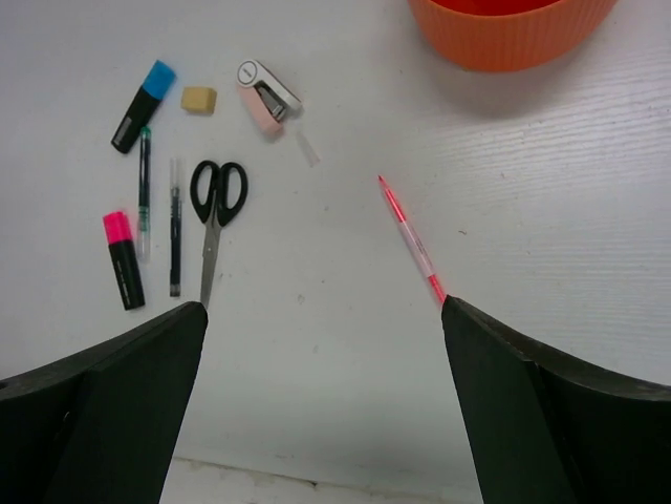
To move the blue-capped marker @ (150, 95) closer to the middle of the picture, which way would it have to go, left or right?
right
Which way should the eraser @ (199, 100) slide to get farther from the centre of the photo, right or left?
left
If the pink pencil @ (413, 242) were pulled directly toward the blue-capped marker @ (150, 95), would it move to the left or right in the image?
left
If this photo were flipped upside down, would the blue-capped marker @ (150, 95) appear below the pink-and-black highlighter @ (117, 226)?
yes
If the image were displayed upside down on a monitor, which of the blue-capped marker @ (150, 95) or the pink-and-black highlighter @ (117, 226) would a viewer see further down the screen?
the blue-capped marker
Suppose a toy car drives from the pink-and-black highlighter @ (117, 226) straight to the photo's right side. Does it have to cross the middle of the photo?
yes
